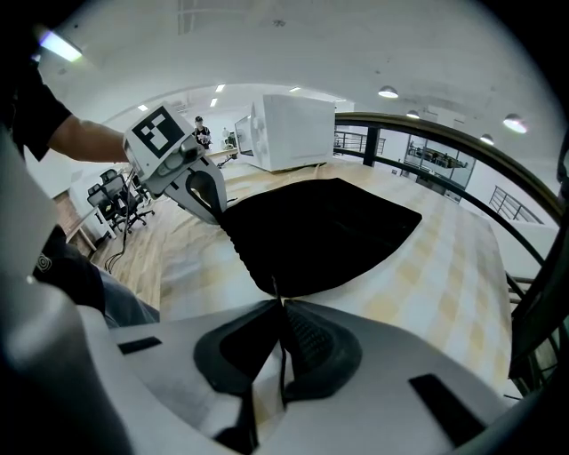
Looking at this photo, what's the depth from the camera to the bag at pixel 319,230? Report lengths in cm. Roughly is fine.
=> Approximately 19 centimeters
